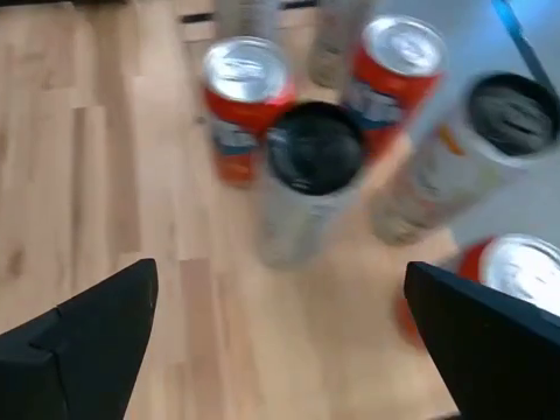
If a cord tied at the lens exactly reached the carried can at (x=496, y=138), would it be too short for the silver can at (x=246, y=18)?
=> yes
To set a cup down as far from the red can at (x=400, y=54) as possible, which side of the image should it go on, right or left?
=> left
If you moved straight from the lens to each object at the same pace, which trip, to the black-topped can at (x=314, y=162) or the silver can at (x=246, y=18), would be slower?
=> the silver can
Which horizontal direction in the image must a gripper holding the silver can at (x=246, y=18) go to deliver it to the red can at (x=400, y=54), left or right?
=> right
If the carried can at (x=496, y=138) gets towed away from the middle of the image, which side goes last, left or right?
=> left
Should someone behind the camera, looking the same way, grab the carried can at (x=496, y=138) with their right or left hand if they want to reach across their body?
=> left
